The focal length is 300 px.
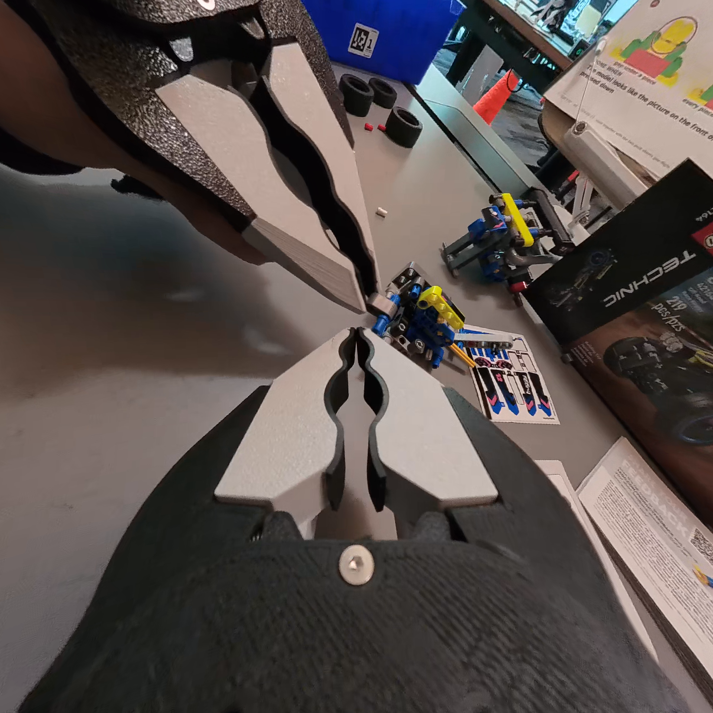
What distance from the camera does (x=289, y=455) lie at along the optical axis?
0.072m

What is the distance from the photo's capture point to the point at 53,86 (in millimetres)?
90

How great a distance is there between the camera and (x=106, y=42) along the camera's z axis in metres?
0.078

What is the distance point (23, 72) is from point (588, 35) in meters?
5.098

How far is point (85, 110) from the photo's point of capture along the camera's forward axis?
0.279 ft

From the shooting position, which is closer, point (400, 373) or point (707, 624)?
point (400, 373)

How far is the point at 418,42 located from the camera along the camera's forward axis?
0.442m

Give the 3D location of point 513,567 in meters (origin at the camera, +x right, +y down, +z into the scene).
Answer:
(0.026, 0.035, 0.049)

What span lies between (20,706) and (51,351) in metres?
0.120

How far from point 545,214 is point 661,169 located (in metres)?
0.134

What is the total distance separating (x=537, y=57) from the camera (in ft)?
4.577

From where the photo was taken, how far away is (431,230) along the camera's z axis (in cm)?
30.6

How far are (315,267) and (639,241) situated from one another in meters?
0.258

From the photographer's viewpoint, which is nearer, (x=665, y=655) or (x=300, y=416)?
(x=300, y=416)

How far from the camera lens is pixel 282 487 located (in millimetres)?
65

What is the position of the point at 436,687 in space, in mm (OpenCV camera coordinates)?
(10, 42, 38)

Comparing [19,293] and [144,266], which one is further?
[144,266]
